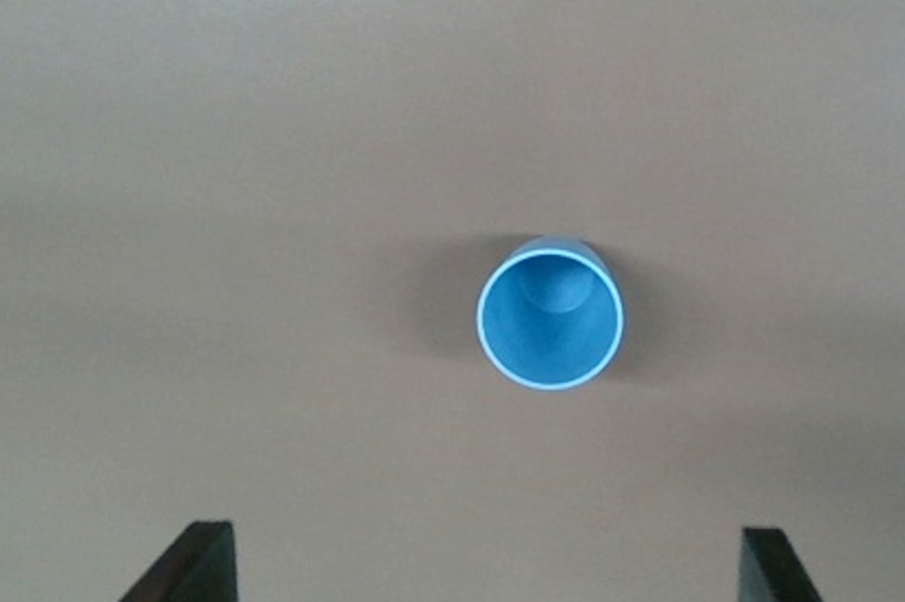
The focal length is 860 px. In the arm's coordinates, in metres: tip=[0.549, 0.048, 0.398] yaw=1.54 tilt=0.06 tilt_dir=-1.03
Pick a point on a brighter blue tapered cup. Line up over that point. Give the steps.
Brighter blue tapered cup: at (549, 308)
Where the gripper would land: (558, 247)
Gap right in the image: about -0.008 m
Gap up in the image: about -0.047 m
Image right, in the arm's axes = (cos(yaw), sin(yaw)) = (cos(1.54), sin(1.54)) = (0.031, 1.000)
Image up, in the arm's axes = (-sin(yaw), cos(yaw)) = (-1.000, 0.031)
Move = gap right * image right + gap up * image up = -0.008 * (0.031, 1.000) + (-0.047) * (-1.000, 0.031) = (0.047, -0.009) m
Goal = tip + move = (0.549, 0.048) + (0.047, -0.009) = (0.596, 0.039) m
Length of the move = sqrt(0.047^2 + (-0.009)^2) = 0.048 m
Lined up to begin with (within 0.02 m)? 0.048 >= 0.02, so no
